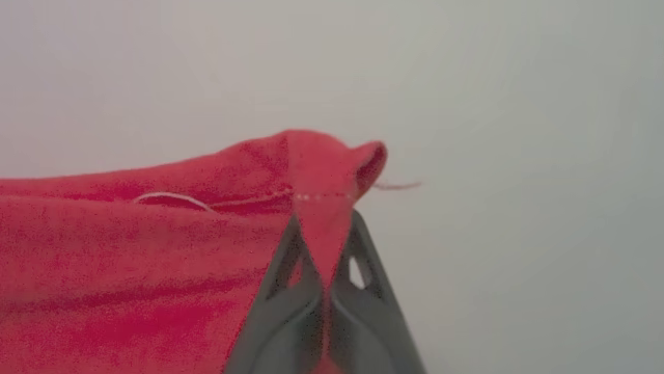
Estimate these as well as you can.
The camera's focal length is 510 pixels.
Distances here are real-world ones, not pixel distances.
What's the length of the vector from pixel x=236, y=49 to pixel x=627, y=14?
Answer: 11.8 in
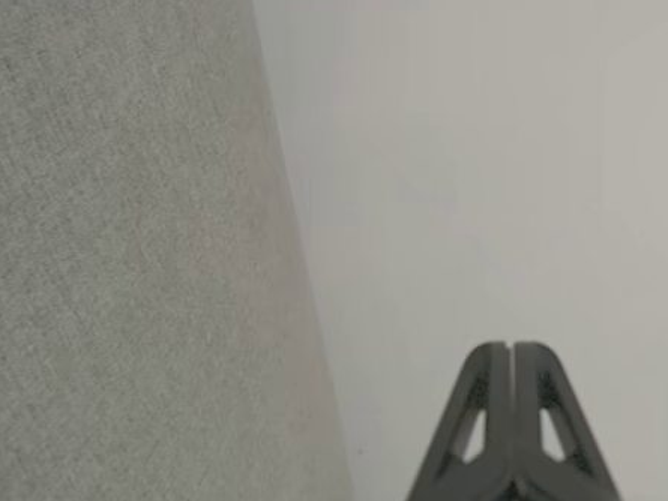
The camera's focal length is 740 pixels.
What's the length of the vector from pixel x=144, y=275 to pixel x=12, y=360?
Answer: 2.5 in
